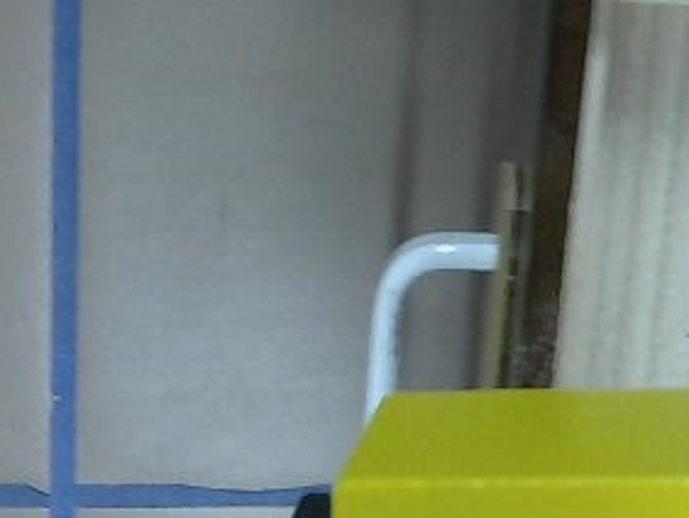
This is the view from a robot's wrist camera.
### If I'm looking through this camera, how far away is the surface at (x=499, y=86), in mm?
434mm

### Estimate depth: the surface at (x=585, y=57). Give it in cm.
24.3cm

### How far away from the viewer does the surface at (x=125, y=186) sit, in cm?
44.3cm

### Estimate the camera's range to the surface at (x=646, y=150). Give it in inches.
12.5in

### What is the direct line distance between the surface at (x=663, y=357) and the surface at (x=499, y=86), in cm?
14.4cm

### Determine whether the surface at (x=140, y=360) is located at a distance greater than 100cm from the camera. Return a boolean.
false

